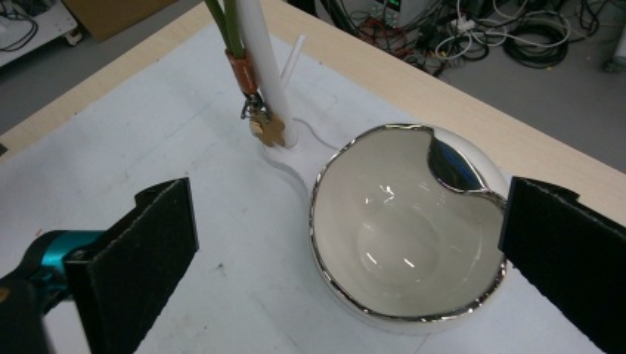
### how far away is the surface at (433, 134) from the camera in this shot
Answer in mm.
Approx. 198 mm

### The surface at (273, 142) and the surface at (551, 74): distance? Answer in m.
Approx. 1.273 m

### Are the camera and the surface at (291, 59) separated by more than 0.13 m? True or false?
True

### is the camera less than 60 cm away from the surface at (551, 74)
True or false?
False

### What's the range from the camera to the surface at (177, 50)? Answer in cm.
Approx. 45.5 cm

